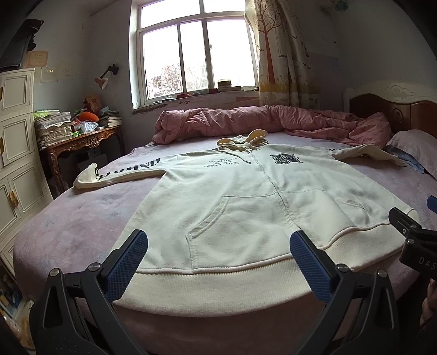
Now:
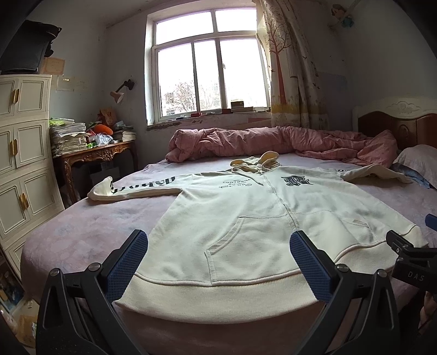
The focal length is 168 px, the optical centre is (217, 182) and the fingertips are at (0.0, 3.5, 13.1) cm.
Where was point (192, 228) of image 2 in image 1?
[174, 210]
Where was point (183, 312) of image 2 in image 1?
[162, 303]
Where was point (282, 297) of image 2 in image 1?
[270, 286]
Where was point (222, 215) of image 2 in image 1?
[207, 194]
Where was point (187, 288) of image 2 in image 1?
[166, 277]
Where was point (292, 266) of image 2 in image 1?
[282, 250]
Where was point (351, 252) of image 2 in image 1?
[347, 235]
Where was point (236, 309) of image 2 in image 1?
[219, 300]
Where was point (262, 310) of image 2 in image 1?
[248, 302]
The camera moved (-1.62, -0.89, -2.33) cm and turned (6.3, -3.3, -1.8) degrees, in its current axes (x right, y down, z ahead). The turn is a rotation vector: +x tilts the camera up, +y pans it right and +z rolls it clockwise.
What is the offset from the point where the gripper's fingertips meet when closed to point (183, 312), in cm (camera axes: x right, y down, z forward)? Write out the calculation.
Same point in image 1: (162, 303)
Lens distortion: too large to triangulate
Depth ~ 14.7 cm
Right of the camera ~ -3.9 cm
Down from the camera ~ 14.9 cm
From the fingertips = (right, down, depth) - fingertips = (-3.9, 14.9, 14.7) - (0.0, 3.5, 13.1) = (-3.9, 11.4, 1.6) cm
If I closed now, would that point be between the fingertips? no
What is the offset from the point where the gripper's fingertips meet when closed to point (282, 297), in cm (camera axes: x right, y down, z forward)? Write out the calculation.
Same point in image 1: (270, 286)
Lens distortion: too large to triangulate
Depth ~ 15.1 cm
Right of the camera ~ 7.6 cm
Down from the camera ~ 13.4 cm
From the fingertips = (right, down, depth) - fingertips = (7.6, 13.4, 15.1) - (0.0, 3.5, 13.1) = (7.6, 9.9, 2.0) cm
If I closed now, would that point be between the fingertips? no
